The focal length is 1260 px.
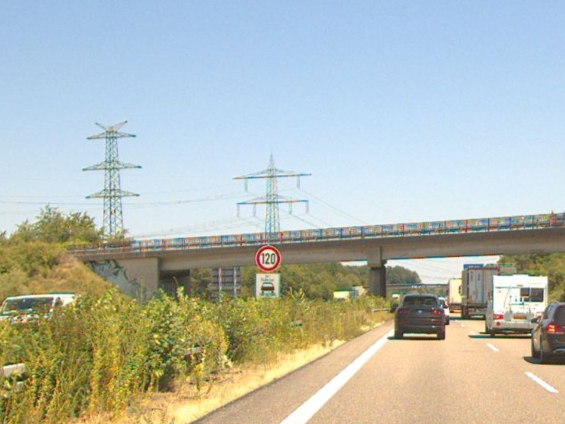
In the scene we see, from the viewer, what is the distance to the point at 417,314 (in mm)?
46822

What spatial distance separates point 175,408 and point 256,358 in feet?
37.2

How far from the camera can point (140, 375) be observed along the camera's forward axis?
17441 mm

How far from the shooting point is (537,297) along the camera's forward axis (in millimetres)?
51351

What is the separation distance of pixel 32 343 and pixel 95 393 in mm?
1204

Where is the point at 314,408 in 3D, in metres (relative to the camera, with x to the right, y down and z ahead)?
(0.43, 2.61, 17.56)

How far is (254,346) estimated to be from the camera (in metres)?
28.8

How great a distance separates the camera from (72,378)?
517 inches

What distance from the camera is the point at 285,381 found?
23.4 metres

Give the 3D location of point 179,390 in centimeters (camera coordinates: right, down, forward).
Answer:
(-165, 276, 2061)

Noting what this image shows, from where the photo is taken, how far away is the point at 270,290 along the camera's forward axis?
38.2 m

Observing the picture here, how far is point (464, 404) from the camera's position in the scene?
59.6ft

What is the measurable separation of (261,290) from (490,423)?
23113 mm

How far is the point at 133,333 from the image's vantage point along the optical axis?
18.2 meters

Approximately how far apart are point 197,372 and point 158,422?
25.6 ft

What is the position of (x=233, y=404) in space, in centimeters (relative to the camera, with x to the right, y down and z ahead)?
(-71, 265, 1842)
